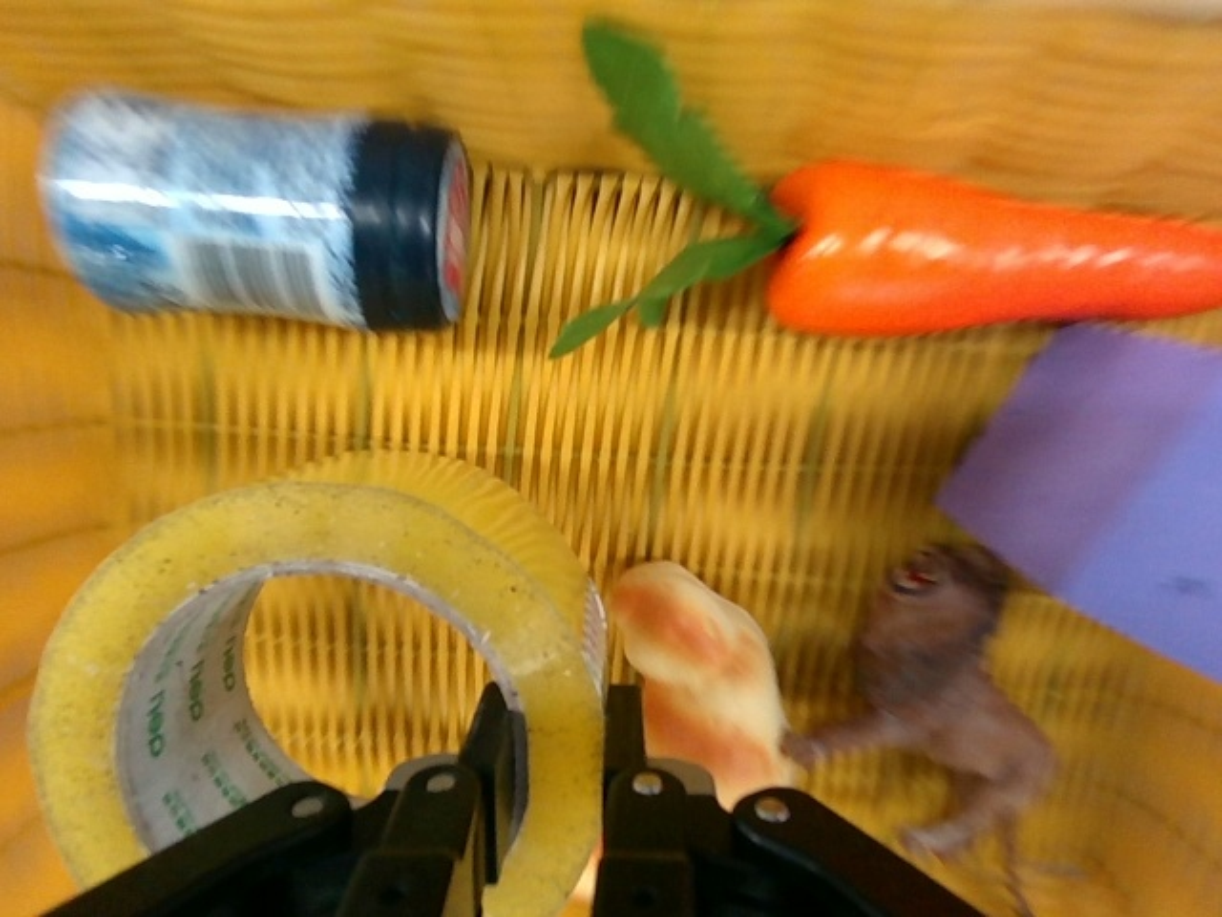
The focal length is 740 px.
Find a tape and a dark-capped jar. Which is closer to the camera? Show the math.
Tape: at (306, 650), depth ≈ 23.5 cm
Dark-capped jar: at (251, 211), depth ≈ 15.1 cm
Depths: 15.1 < 23.5
Closer to the camera: dark-capped jar
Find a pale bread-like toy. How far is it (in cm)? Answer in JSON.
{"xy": [707, 658], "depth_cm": 20.6}
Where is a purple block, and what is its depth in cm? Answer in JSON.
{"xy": [1119, 478], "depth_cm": 16.2}
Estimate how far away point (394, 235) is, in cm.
15.4
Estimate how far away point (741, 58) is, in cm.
14.8
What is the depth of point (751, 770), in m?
0.209
